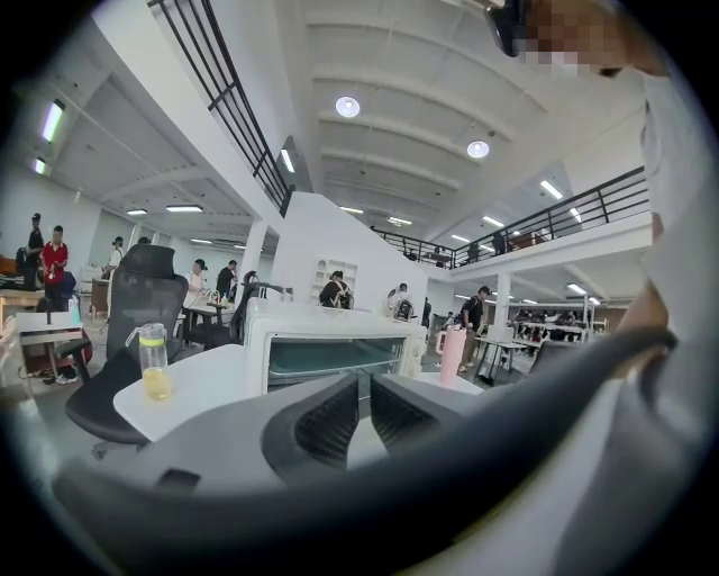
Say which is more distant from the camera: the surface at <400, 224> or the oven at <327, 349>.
the surface at <400, 224>
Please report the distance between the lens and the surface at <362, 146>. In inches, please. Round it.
177 in
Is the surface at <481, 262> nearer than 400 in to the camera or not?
yes
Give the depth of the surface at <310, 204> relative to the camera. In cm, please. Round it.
401 cm
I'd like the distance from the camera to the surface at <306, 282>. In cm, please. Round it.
382 cm
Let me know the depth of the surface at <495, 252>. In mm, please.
4387 mm
